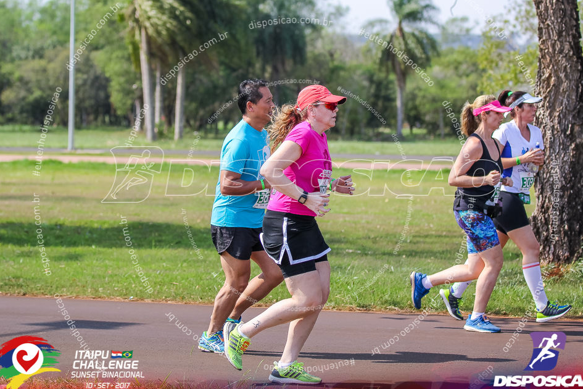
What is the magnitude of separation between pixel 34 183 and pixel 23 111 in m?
50.9

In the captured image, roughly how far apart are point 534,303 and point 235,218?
3458mm

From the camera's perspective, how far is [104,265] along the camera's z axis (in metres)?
8.89

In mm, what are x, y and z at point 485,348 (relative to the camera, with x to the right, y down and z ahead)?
(1596, 1268, 5419)

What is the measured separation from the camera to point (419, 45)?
152 feet

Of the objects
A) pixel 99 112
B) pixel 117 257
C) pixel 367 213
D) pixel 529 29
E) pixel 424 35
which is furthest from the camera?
pixel 99 112

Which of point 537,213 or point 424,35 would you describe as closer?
point 537,213

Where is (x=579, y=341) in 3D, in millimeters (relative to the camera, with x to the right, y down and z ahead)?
(2470, 1256, 5631)

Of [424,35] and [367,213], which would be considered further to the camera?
[424,35]

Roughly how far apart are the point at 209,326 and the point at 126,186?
49.5 ft

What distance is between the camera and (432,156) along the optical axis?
1220 inches

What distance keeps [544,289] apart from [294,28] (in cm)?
4212

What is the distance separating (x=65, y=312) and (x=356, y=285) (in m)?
3.15

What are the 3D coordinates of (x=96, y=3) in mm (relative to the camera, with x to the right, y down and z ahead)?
(-17496, -17137, 59353)

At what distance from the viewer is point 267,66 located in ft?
174

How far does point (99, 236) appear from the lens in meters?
11.5

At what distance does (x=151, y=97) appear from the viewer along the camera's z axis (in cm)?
3529

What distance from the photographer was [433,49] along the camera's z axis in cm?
4821

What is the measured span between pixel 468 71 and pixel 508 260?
56.9 m

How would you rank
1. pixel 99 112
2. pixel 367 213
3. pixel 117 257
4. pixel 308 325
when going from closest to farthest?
pixel 308 325
pixel 117 257
pixel 367 213
pixel 99 112

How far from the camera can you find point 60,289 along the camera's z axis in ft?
24.6

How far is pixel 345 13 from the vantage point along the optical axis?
1680 inches

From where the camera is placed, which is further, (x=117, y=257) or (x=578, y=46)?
(x=117, y=257)
